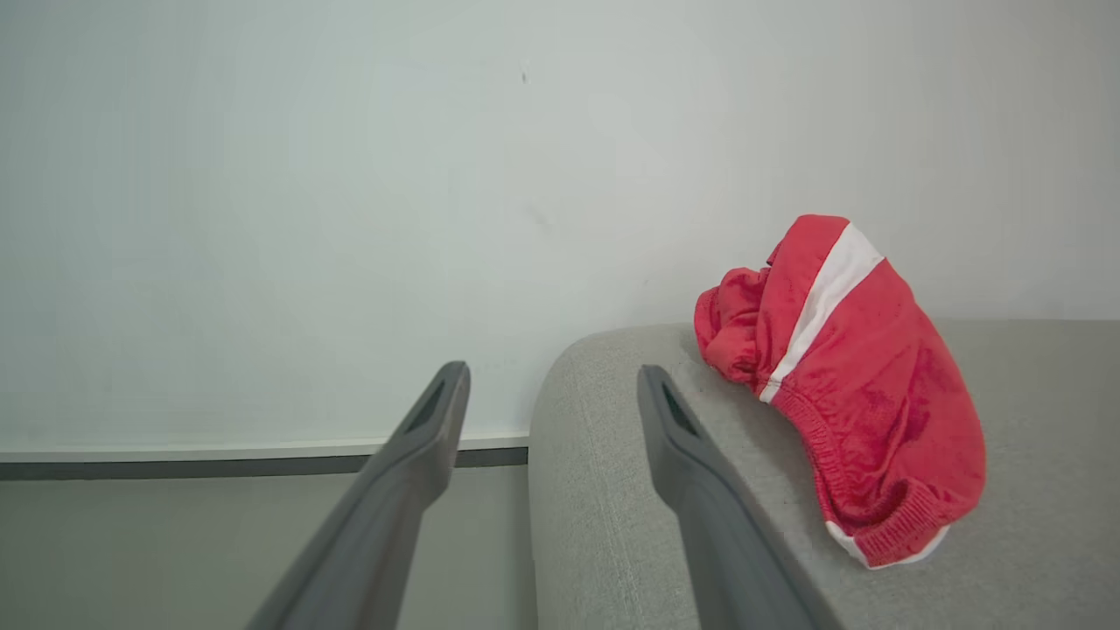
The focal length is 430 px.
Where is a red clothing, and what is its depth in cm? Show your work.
Location: (844, 384)
Endpoints: (766, 268), (952, 523)
Size in pixels = √((952 − 766)² + (523 − 268)²) = 316 px
Real size ≈ 20.8 cm
Depth = focal length × real size / size in pixels = 430 × 20.8 / 316 = 28.3 cm
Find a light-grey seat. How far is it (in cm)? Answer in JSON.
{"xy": [1007, 542], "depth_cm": 22.1}
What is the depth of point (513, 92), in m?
0.484
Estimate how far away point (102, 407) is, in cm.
61.8
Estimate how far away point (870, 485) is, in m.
0.231
